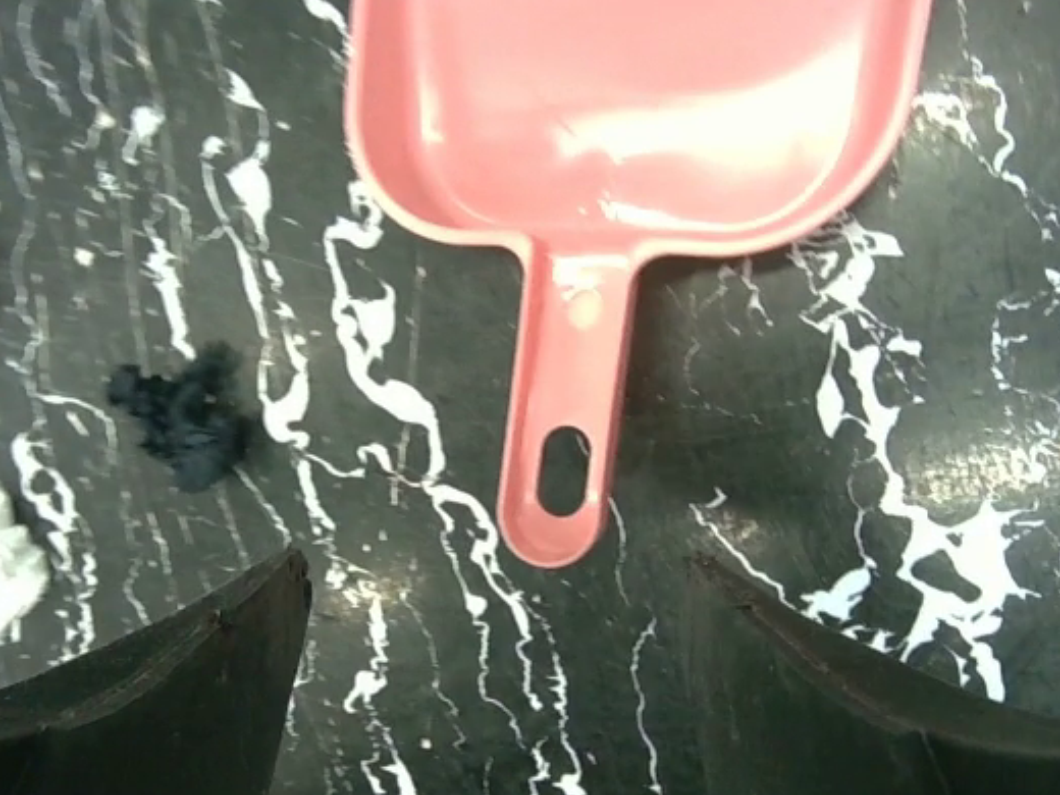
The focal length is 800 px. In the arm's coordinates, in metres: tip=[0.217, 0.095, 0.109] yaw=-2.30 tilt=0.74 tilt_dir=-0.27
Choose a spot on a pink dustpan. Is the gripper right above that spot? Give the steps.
Pink dustpan: at (592, 125)
Spot straight below the gripper: (573, 508)
Gap right in the picture ≈ -0.009 m (measured in the arm's xy plane; from this camera angle, the point appears right of the landing spot)
Gap up in the picture ≈ 0.098 m
Picture right, in the arm's axes = (cos(yaw), sin(yaw)) = (cos(-2.30), sin(-2.30)) = (-0.666, -0.746)
Picture up, in the arm's axes = (-sin(yaw), cos(yaw)) = (0.746, -0.666)
Move = gap right × picture right + gap up × picture up = -0.009 × (-0.666, -0.746) + 0.098 × (0.746, -0.666) = (0.079, -0.059) m
New position = tip + move = (0.217, 0.095) + (0.079, -0.059) = (0.296, 0.036) m
Length of the move = √(0.079² + (-0.059)²) = 0.099 m
Lined up (within 0.02 m)? 0.099 ≥ 0.02, so no
